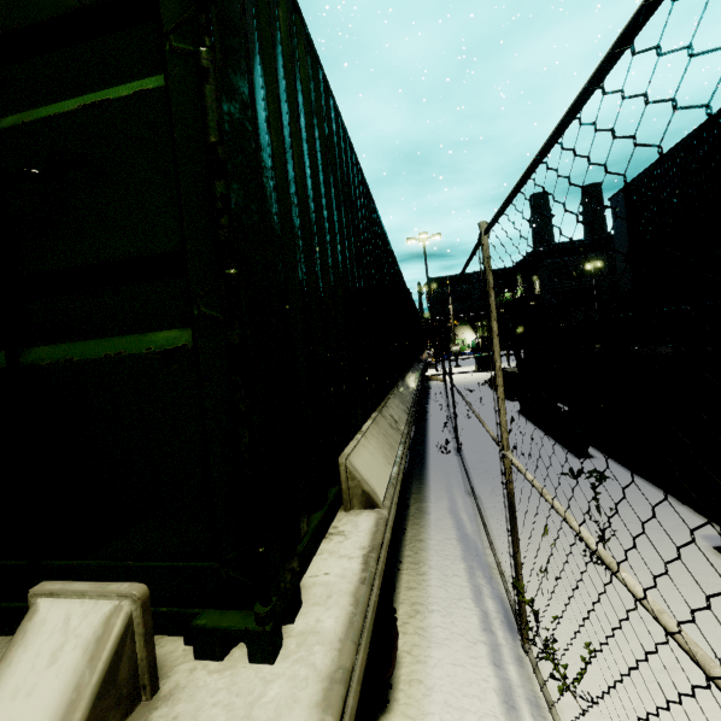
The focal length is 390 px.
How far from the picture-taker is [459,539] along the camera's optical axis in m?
4.38

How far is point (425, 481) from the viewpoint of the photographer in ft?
20.2

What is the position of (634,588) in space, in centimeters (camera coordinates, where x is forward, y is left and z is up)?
(125, -86, -72)

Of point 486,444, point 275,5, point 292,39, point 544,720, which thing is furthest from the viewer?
point 486,444

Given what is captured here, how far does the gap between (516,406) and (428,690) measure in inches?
444

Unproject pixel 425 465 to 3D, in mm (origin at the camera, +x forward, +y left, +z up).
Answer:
(6939, -1147, -1879)

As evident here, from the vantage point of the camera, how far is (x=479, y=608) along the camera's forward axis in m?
3.23

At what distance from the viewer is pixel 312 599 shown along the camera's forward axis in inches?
47.5

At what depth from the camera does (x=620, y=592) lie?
3465 mm

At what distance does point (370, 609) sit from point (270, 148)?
1725 mm

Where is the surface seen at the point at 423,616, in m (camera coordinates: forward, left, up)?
(3.13, -0.50, -2.04)

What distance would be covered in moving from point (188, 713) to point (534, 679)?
2.66 m

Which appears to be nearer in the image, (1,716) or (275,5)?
(1,716)

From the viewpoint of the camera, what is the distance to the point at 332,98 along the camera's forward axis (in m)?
2.74

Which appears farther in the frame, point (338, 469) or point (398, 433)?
point (398, 433)

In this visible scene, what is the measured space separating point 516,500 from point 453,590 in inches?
98.2

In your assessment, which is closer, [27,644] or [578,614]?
[27,644]

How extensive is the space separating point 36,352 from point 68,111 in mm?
710

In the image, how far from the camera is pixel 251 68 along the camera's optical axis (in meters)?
1.31

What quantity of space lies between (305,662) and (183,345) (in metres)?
0.87

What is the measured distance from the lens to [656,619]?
3.72 feet

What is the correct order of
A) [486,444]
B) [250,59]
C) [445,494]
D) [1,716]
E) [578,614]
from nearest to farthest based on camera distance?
[1,716] < [250,59] < [578,614] < [445,494] < [486,444]

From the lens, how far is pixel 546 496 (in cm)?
200
